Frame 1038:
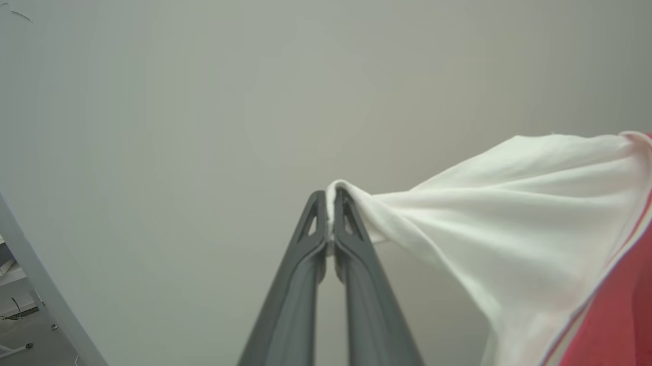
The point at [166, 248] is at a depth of 15.4 inches.
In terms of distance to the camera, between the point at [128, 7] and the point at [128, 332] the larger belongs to the point at [128, 332].
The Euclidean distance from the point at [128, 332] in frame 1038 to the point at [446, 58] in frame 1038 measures 24.9 inches.
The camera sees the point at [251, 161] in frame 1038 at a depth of 15.2 inches.
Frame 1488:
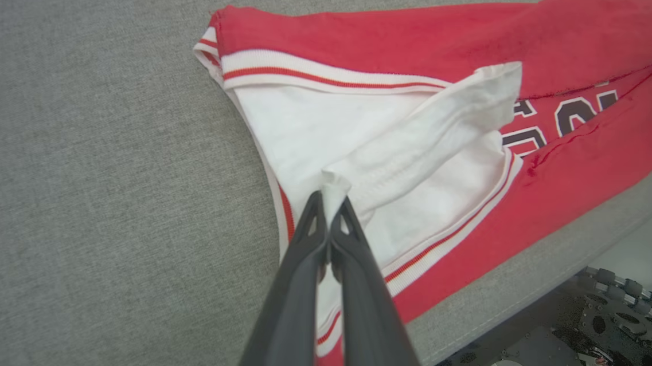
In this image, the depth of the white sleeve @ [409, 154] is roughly 5.3 inches.
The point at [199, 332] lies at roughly 5.4 inches from the camera.
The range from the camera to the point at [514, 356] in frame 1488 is 15.6 inches.
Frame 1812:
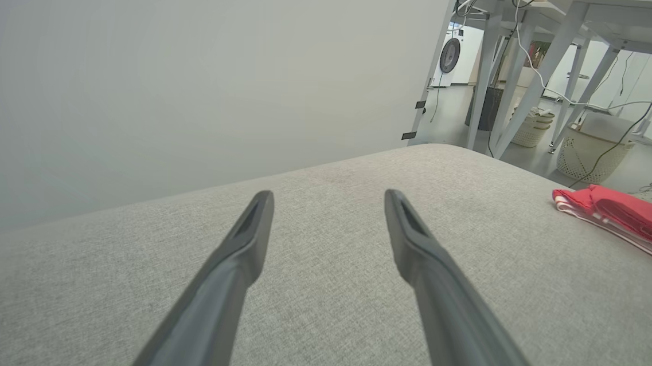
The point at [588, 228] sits 13.0 inches from the camera.
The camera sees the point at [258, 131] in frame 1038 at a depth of 14.9 inches.
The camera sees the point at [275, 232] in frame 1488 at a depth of 6.0 inches.
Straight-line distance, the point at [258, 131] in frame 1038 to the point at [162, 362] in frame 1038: 16.0 inches.
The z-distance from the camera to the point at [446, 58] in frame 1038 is 15.8 inches.
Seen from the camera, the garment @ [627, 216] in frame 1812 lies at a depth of 12.9 inches.
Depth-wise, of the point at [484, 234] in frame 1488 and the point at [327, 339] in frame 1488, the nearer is the point at [327, 339] in frame 1488.
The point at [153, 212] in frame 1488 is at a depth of 5.5 inches.
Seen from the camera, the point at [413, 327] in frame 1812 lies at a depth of 6.9 inches.
